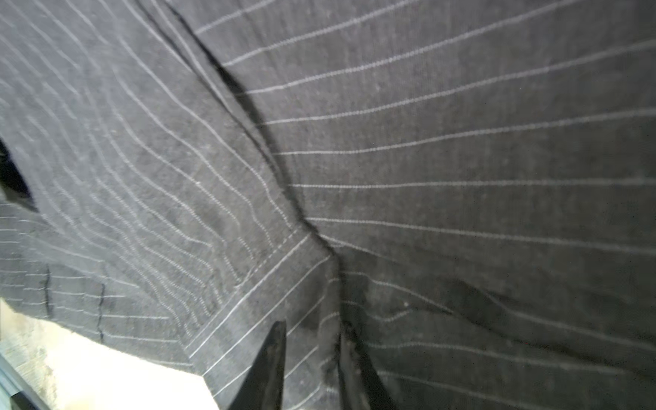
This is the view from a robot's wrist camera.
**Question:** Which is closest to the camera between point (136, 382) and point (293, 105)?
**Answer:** point (293, 105)

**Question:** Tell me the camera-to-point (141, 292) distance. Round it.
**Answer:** about 14 cm

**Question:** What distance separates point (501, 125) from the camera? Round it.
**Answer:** about 7 cm

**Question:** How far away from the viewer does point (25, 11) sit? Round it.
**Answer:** about 10 cm

